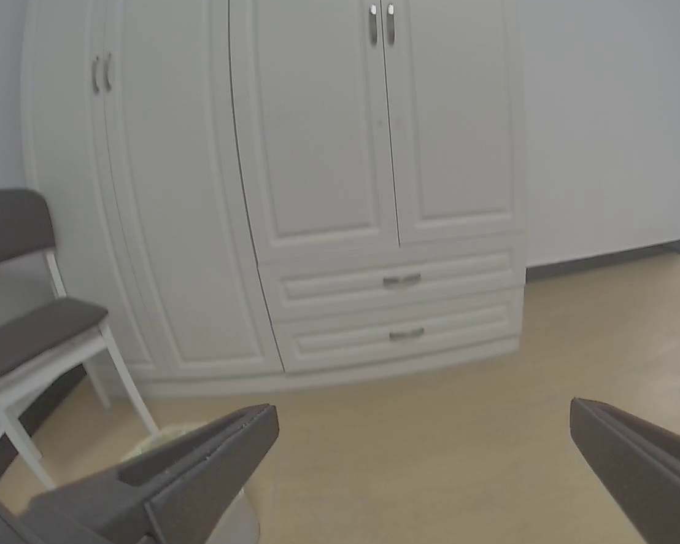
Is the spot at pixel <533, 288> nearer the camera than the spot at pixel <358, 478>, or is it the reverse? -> spot at pixel <358, 478>
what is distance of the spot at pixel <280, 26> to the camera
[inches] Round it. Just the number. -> 27
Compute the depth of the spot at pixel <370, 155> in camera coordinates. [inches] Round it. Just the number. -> 31
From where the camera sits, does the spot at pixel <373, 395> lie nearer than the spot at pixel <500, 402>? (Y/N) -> N
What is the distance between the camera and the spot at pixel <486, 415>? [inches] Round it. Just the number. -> 31
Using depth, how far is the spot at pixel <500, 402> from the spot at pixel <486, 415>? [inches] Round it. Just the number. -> 3
